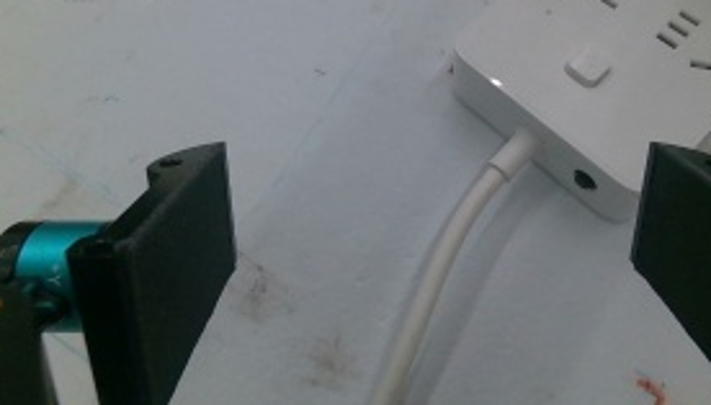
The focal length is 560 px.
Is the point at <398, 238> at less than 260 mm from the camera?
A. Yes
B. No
A
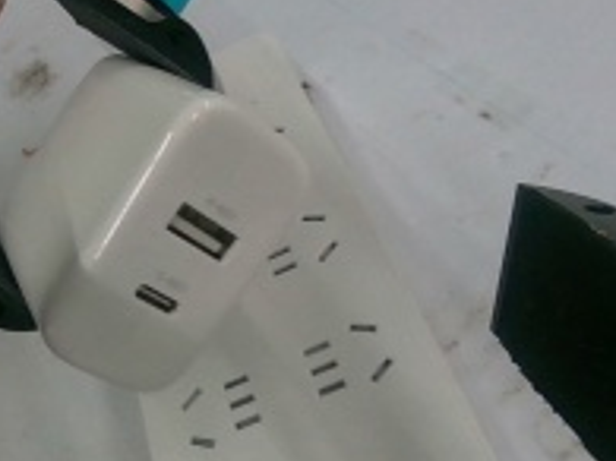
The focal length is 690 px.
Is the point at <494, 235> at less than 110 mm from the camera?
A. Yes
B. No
B
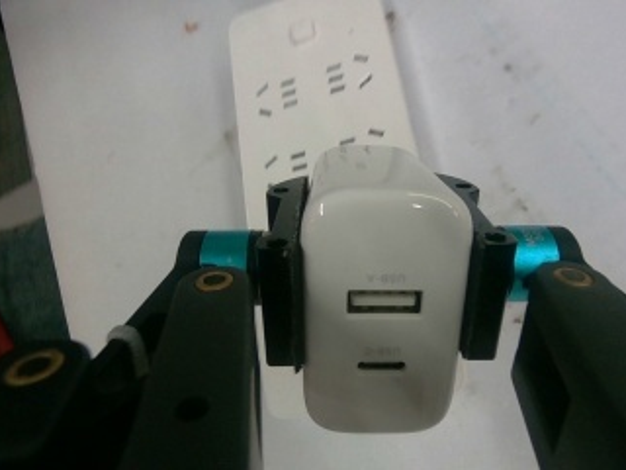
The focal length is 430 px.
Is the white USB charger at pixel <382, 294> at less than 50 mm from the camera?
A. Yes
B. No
B
